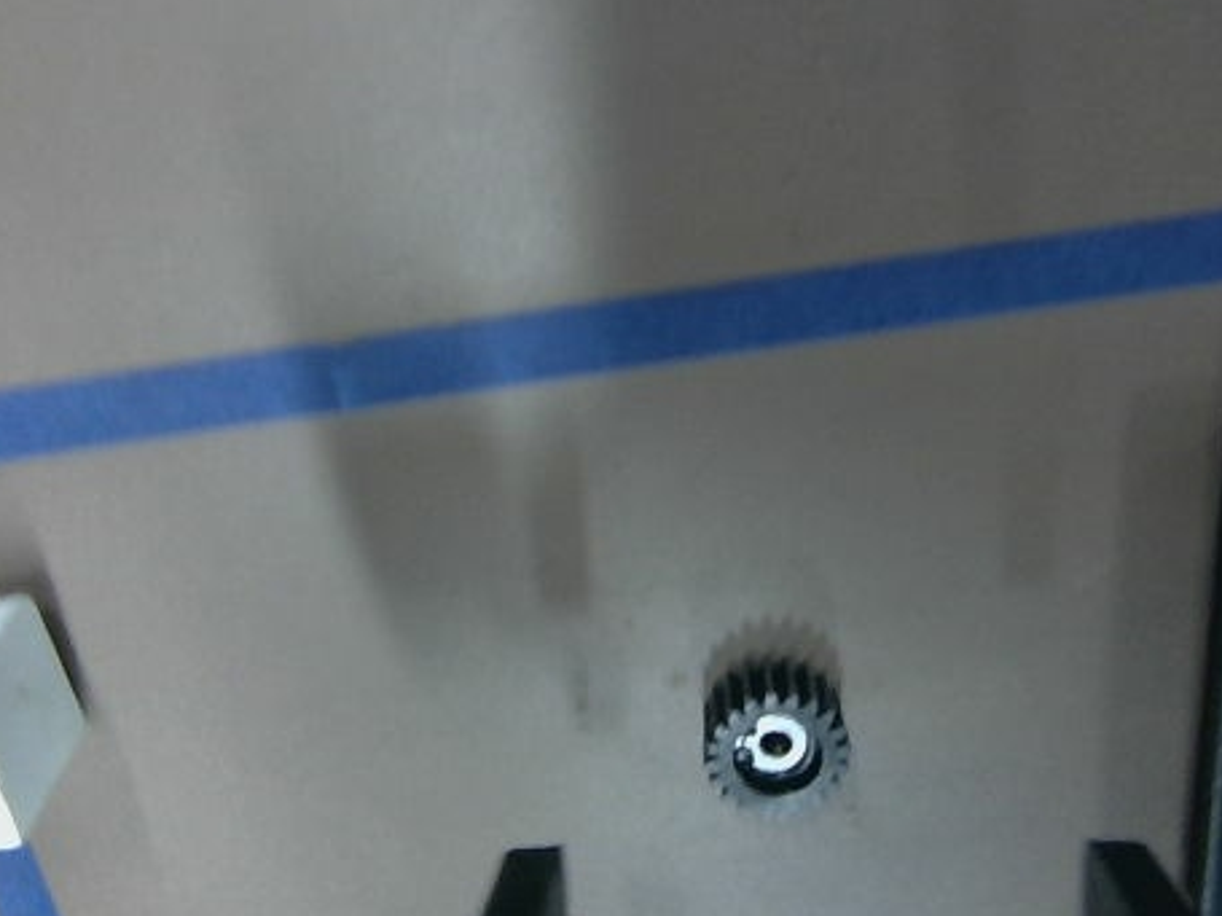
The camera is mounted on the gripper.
- Give me the width of the small black toothed bearing gear near (774, 707), please.
- 2.1 cm
